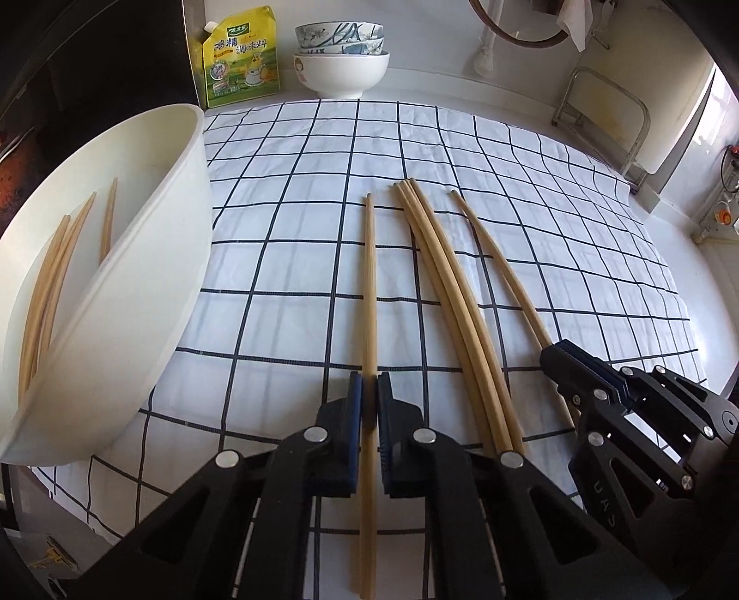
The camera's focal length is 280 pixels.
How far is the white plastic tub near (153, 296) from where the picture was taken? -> 8.8 cm.
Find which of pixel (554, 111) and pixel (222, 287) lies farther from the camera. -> pixel (554, 111)
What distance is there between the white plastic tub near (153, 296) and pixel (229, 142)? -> I get 24.3 cm.
